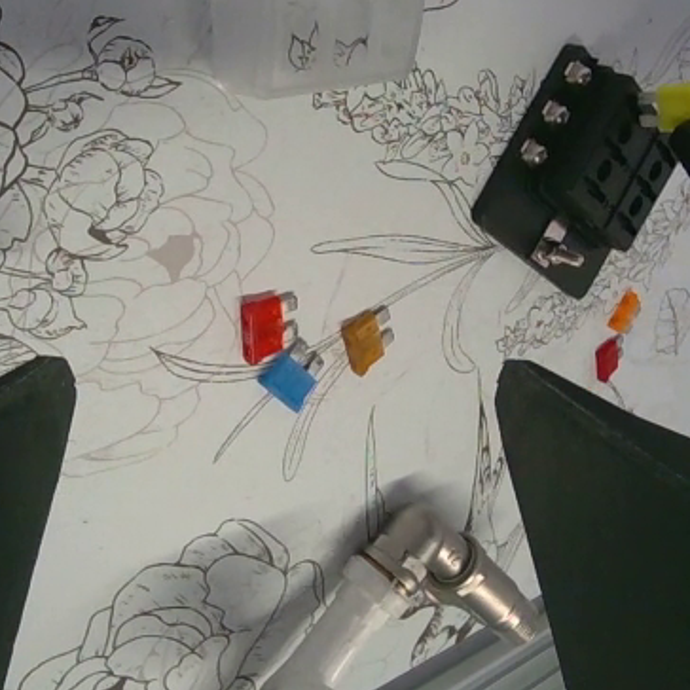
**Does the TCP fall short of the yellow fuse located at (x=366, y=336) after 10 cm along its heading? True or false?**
false

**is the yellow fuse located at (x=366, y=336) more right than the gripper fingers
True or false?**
true

